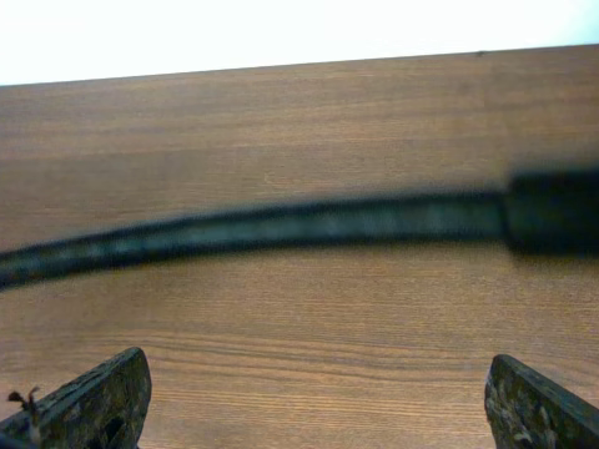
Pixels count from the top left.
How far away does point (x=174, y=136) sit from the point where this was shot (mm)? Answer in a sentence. Point (x=174, y=136) appears at a camera distance of 548 millimetres.
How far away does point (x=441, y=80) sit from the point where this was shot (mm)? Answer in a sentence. Point (x=441, y=80) appears at a camera distance of 522 millimetres.
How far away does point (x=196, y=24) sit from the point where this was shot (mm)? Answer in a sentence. Point (x=196, y=24) appears at a camera distance of 540 millimetres.
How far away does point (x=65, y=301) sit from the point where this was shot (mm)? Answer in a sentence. Point (x=65, y=301) appears at a camera distance of 451 millimetres.
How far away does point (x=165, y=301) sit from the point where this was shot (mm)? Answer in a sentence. Point (x=165, y=301) appears at a camera distance of 431 millimetres.
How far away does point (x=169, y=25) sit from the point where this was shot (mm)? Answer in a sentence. Point (x=169, y=25) appears at a camera distance of 546 millimetres.
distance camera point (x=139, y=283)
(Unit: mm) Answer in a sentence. Point (x=139, y=283) appears at a camera distance of 447 millimetres.
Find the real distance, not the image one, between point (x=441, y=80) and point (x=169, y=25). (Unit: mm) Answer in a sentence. A straight line from point (x=441, y=80) to point (x=169, y=25) would be 368 millimetres long.
